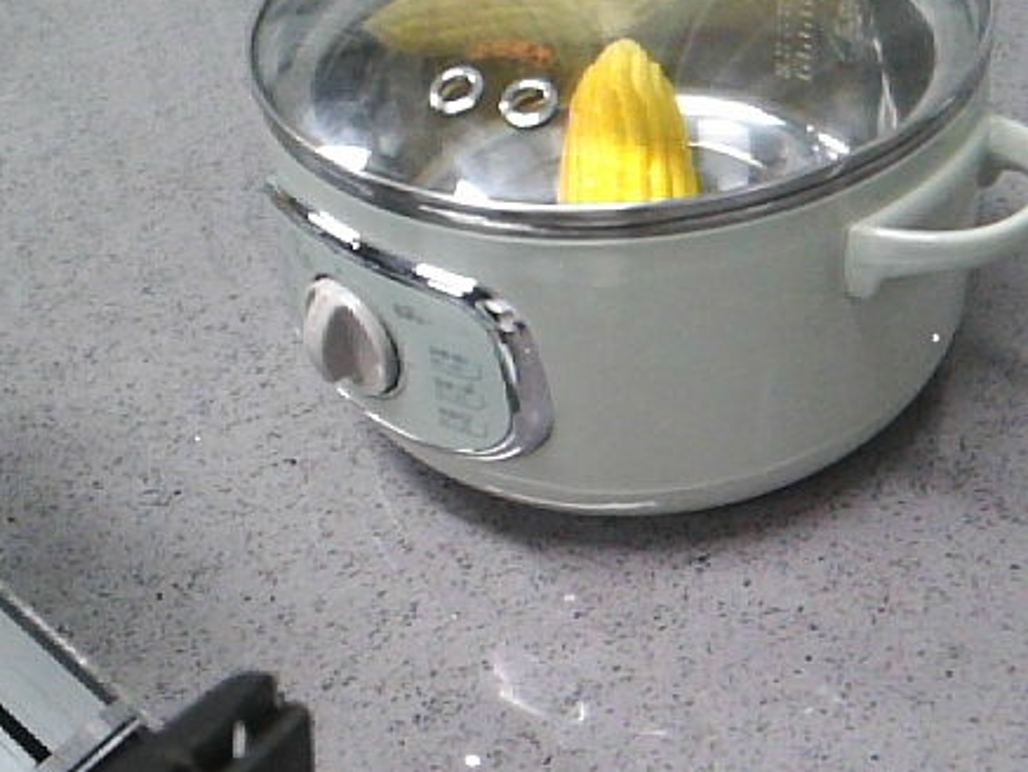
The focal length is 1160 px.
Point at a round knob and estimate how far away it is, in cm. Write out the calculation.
Pixel: (349, 344)
Edge pixels: (306, 301), (392, 388)
Size in pixels = √((392 - 306)² + (388 - 301)²) = 122 px
Physical size ≈ 3.7 cm
Distance from the camera = focal length × physical size / size in pixels = 1160 × 3.7 / 122 = 35.2 cm
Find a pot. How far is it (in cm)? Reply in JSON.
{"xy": [657, 349], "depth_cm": 32.8}
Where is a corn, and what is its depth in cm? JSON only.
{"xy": [624, 151], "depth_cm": 40.4}
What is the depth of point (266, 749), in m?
0.10
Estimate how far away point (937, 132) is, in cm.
32.9
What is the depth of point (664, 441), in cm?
35.4
